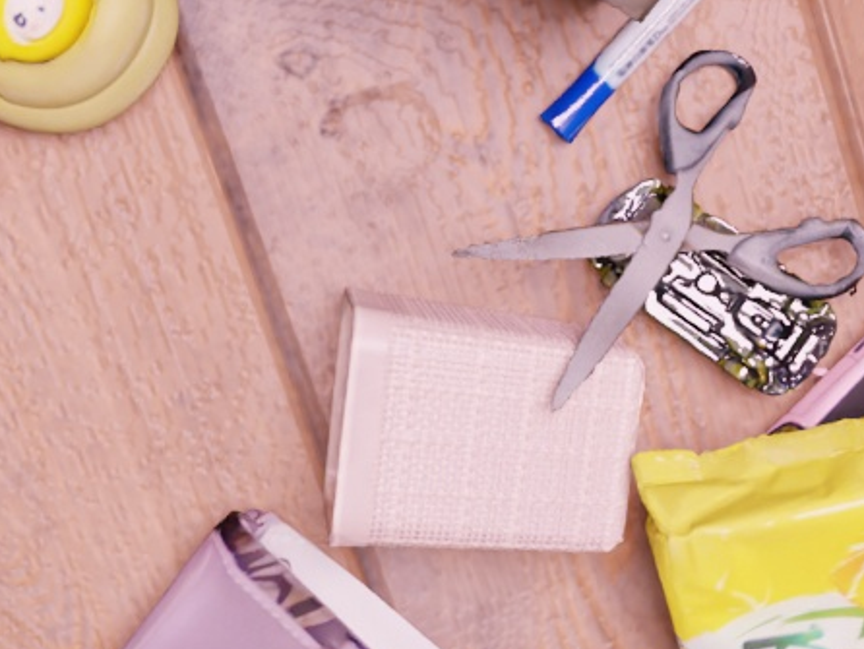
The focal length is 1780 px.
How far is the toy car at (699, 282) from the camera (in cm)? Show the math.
Edge pixels: (602, 210), (817, 369)
True size ≈ 10.7 cm
Apparent size = √((817 - 602)² + (369 - 210)²) = 267 px
Depth = focal length × true size / apparent size = 1780 × 10.7 / 267 = 71.3 cm
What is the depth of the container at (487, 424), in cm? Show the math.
Edge pixels: (329, 420), (640, 420)
True size ≈ 12.0 cm
Apparent size = 640 - 329 = 311 px
Depth = focal length × true size / apparent size = 1780 × 12.0 / 311 = 68.7 cm
